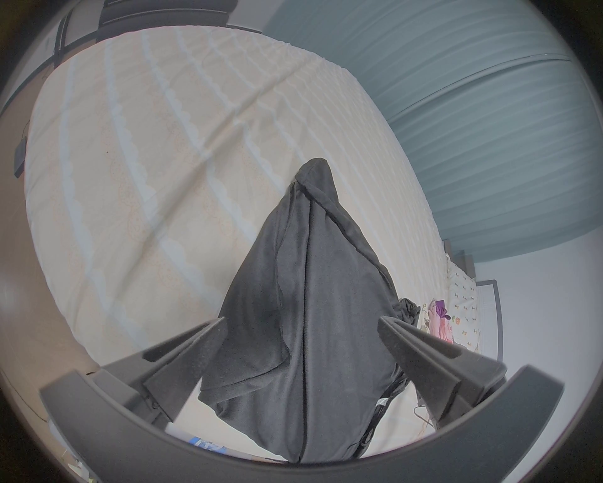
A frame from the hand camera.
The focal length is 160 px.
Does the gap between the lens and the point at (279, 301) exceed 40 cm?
no
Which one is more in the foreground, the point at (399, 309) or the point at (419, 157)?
The point at (399, 309) is in front.
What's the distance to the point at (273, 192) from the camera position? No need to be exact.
The point at (273, 192) sits about 21 cm away.
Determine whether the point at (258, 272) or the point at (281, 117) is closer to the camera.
That would be the point at (258, 272).
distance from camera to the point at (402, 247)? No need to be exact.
Close to 44 cm.
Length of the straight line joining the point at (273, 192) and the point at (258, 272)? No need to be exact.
Estimated: 11 cm.
